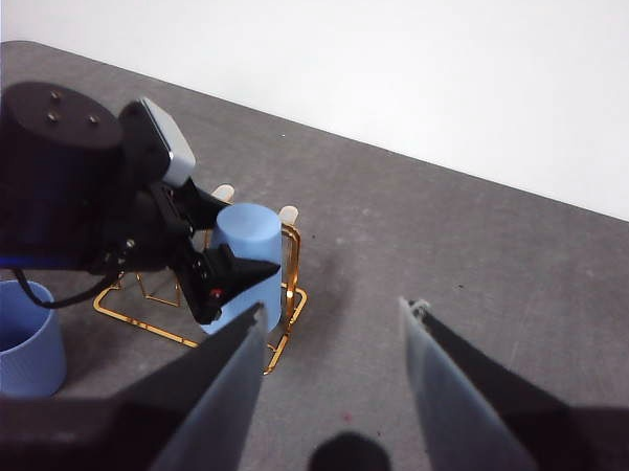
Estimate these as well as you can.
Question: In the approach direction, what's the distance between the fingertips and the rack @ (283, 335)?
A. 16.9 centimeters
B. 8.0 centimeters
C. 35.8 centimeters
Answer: C. 35.8 centimeters

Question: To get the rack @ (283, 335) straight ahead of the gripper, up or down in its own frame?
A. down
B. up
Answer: A. down

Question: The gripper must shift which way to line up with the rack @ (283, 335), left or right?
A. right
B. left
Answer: B. left

